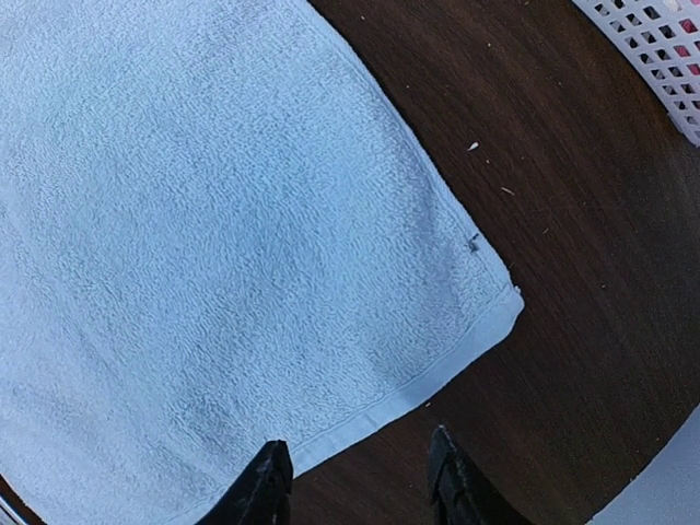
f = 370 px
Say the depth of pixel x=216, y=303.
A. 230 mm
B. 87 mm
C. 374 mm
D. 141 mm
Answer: D
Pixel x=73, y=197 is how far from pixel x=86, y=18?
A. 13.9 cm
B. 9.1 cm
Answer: B
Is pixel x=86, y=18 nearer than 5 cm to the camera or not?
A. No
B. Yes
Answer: A
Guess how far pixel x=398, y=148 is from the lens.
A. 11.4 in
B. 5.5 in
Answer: B
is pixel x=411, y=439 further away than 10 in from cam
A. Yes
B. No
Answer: B
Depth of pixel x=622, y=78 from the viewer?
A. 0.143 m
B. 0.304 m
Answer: A
